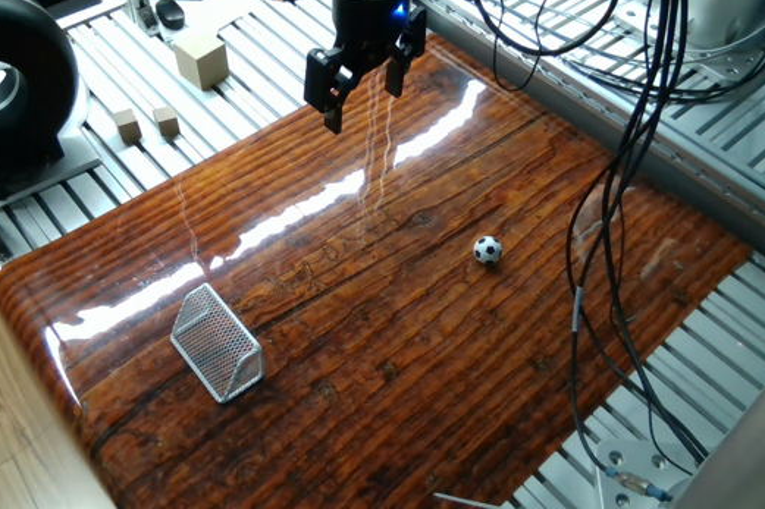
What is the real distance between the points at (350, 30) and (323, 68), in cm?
4.2
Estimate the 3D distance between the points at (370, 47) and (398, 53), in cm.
4.5
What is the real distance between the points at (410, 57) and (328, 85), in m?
0.124
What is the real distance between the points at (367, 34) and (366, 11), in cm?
2.4
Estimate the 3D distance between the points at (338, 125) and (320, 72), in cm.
8.0
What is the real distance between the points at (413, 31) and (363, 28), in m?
0.102
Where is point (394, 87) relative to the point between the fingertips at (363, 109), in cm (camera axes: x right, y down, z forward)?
3.4, -2.6, 0.9
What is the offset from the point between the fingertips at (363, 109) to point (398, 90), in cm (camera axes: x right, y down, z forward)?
3.9, -2.2, 0.6
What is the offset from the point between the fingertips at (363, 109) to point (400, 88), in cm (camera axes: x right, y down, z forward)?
4.0, -2.3, 0.4
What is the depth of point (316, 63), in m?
0.642
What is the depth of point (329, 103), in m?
0.684
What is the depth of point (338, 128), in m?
0.715
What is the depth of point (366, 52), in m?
0.658
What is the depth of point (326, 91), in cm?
66.0
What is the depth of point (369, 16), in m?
0.612
